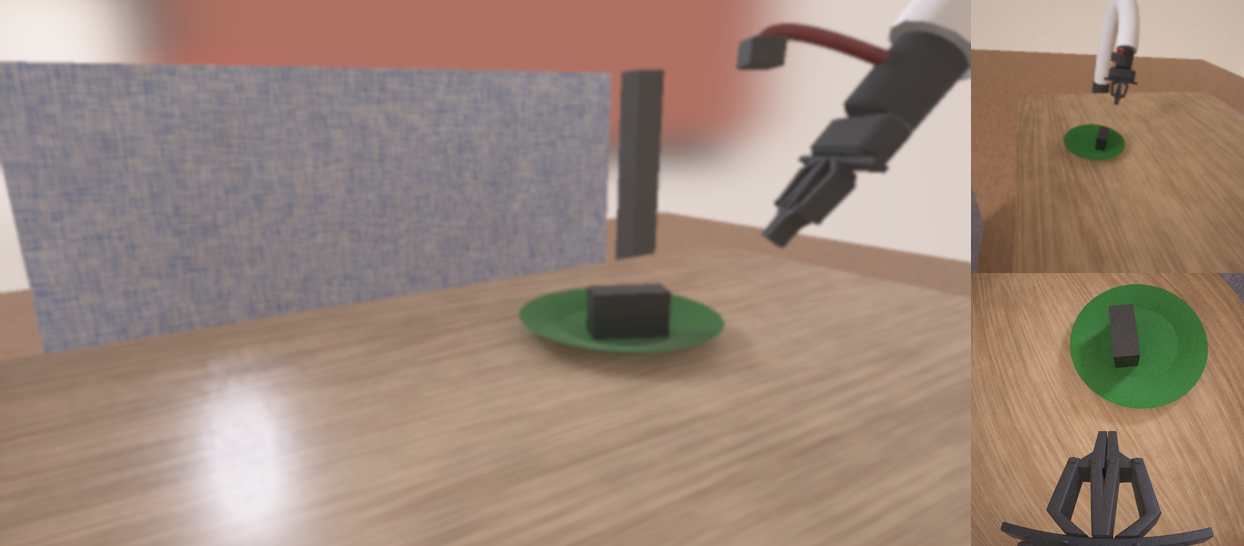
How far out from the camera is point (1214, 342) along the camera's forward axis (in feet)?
0.729

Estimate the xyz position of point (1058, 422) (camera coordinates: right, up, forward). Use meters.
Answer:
(-0.068, -0.019, 0.242)

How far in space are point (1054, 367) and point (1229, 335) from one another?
0.908 ft

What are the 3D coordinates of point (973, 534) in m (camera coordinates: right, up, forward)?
(-0.323, -0.288, 0.259)

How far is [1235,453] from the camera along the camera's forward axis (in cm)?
21.1

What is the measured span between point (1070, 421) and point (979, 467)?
8.15 inches

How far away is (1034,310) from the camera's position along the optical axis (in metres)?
0.258

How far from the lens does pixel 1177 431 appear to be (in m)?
0.224

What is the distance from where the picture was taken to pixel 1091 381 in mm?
225

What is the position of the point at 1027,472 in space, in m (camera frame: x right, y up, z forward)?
(-0.126, -0.096, 0.245)

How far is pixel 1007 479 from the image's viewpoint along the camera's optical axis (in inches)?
9.81

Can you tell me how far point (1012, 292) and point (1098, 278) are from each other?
17.5cm

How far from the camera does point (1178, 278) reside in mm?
233

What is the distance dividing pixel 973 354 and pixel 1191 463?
0.426 m

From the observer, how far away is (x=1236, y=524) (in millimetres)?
202

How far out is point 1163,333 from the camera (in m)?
0.228

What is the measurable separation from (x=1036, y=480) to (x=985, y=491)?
12.8 cm
